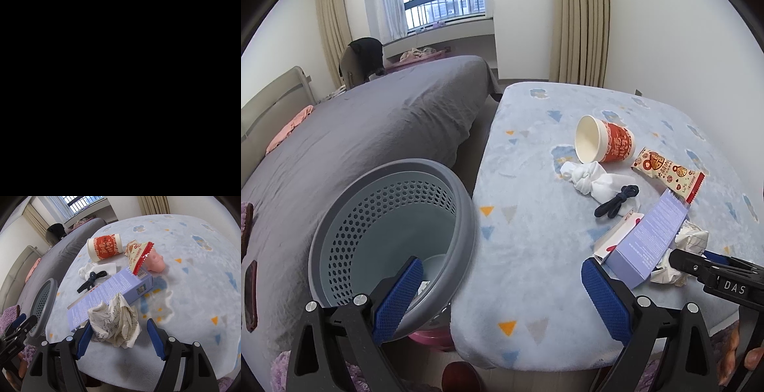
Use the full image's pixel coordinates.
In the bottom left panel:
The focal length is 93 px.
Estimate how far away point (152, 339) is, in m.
0.091
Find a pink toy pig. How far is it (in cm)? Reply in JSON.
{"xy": [155, 262], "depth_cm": 14.1}
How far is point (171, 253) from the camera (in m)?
0.168
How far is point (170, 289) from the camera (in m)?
0.135
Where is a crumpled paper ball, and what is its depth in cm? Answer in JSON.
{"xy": [116, 324], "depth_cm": 10.8}
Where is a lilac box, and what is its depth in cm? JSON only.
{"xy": [108, 292], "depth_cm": 13.3}
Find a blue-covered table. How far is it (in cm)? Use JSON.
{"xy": [188, 289], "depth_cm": 12.2}
